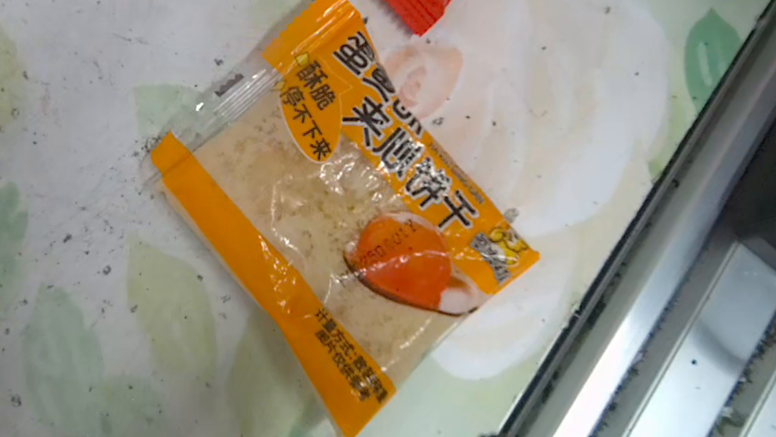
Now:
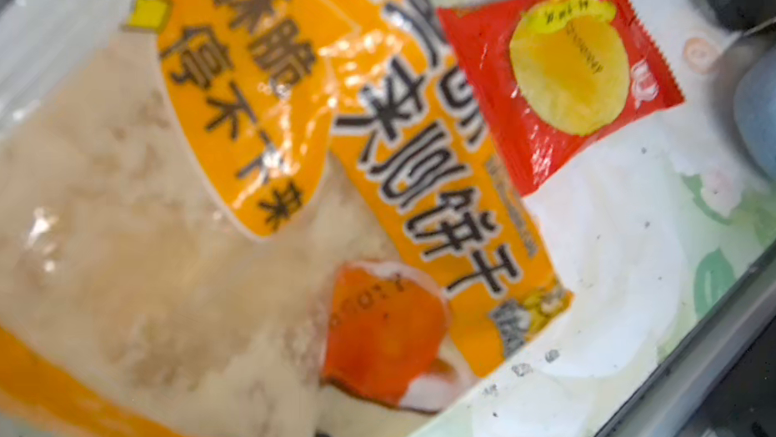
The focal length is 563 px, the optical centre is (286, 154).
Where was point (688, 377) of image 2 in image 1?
[696, 185]
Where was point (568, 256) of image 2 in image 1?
[508, 84]
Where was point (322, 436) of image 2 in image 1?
moved
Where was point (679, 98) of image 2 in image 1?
out of view
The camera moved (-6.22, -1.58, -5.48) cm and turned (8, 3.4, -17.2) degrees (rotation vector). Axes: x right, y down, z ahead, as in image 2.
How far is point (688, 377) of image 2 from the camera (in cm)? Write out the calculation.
Same point in image 1: (696, 185)
Lens distortion: small, but non-square pixels can throw off triangulation
Depth ≈ 24.5 cm
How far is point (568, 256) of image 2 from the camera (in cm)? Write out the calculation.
Same point in image 1: (508, 84)
Lens distortion: small
Without the rotation = (508, 84) rotated by (-8, -3.4, 17.2) degrees = (470, 225)
Disparity in x = 470 − 568 = -98 px
Pixels from centre = 470 − 286 = 184 px
Depth = (focal length × move right − pixels from centre × move ahead) / disparity = (563 × (-6.22) − 184 × (-5.48)) / (-98) = (-3501.86 − (-1008.32)) / (-98) = -2493.54 / (-98) = 25.4 cm
